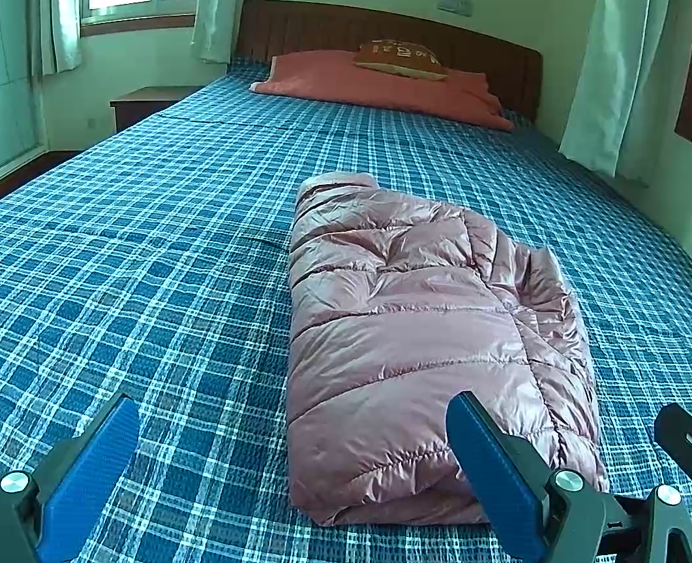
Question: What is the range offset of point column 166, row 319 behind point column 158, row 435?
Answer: 4 in.

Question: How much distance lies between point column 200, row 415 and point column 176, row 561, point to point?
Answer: 5 in.

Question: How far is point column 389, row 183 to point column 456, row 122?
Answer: 31 in.

